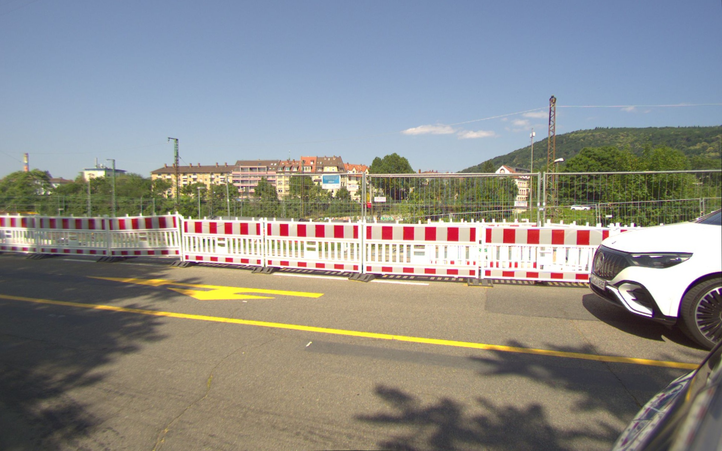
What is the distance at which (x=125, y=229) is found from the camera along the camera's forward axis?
29.1 ft

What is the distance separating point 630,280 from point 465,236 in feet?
9.07

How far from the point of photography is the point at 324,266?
7.38 m

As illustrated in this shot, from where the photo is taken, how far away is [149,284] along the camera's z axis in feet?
22.2

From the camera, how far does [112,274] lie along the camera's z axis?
25.0 ft

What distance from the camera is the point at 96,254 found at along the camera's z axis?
30.0 feet

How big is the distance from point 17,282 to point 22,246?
627cm

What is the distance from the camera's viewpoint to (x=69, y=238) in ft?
40.5

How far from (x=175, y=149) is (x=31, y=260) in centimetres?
4842

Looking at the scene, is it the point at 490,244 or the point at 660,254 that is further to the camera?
the point at 490,244

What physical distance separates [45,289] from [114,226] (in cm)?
285

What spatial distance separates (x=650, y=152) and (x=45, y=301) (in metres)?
25.7

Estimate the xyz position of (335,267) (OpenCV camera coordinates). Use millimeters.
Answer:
(-398, 871, 7326)

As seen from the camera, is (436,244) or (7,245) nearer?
(436,244)

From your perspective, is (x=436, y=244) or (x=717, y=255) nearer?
(x=717, y=255)

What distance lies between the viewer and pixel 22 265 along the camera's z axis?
28.0 feet

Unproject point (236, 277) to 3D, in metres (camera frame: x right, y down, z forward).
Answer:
(-2.37, 1.07, 7.38)

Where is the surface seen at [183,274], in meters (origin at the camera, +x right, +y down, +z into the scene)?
(-3.49, 1.05, 7.54)

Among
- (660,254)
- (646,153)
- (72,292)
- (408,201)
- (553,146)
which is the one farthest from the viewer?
(553,146)

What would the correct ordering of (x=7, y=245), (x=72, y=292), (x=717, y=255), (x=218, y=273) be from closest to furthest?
(x=717, y=255) → (x=72, y=292) → (x=218, y=273) → (x=7, y=245)

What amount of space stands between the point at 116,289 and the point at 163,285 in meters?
0.71

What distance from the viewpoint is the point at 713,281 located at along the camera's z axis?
3659 millimetres

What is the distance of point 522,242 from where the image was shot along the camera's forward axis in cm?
682
